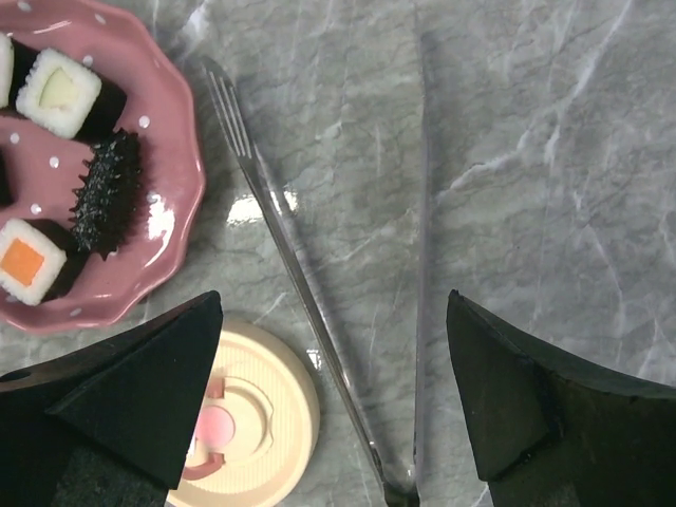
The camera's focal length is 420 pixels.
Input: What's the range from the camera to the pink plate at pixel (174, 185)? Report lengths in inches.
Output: 9.5
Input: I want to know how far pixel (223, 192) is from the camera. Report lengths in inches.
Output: 9.9
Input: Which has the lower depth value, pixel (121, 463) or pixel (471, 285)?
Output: pixel (121, 463)
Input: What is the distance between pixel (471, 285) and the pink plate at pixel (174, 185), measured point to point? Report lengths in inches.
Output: 7.2
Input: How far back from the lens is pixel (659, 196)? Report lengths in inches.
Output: 8.8
